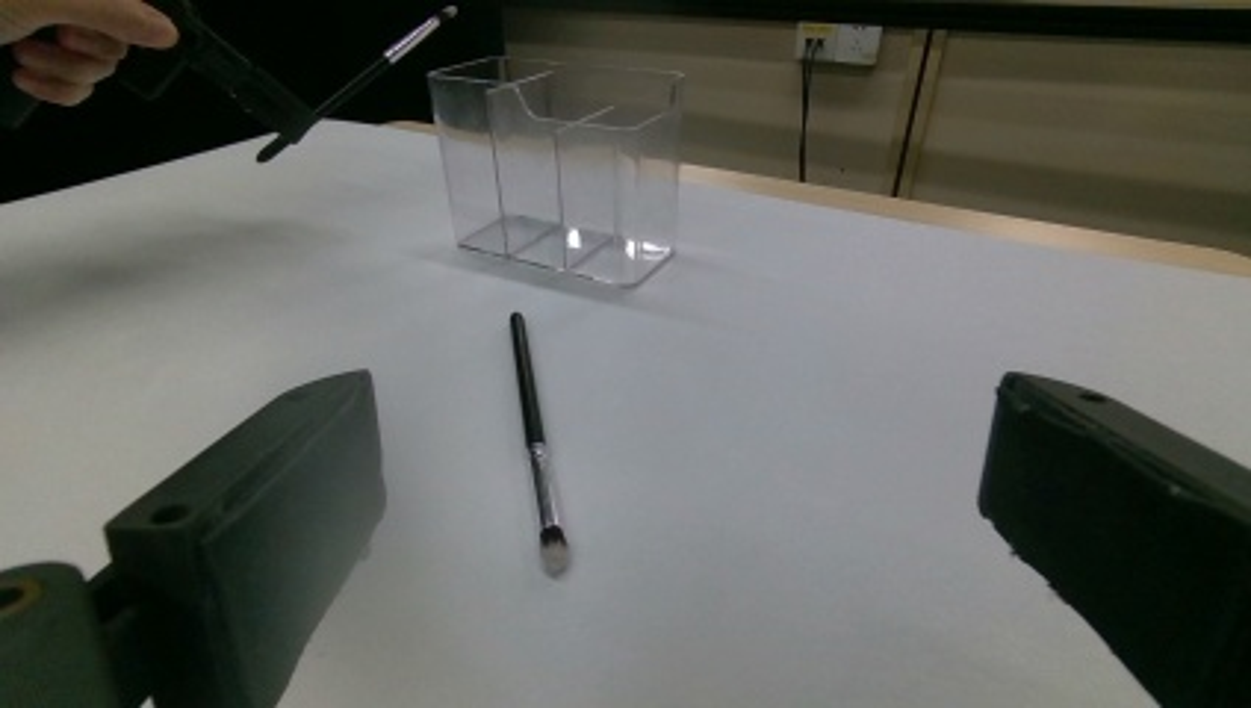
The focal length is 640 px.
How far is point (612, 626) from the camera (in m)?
0.179
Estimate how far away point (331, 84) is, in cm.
112.0
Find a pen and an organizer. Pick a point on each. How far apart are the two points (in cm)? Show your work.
Pen: at (553, 544), depth: about 19.6 cm
Organizer: at (559, 131), depth: about 31.4 cm
Gap across the image: about 16.7 cm
Depth gap = 31.4 - 19.6 = 11.8 cm
Total distance = sqrt(gap across the image^2 + depth gap^2) = sqrt(16.7^2 + 11.8^2) = 20.4 cm
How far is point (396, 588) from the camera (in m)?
0.190
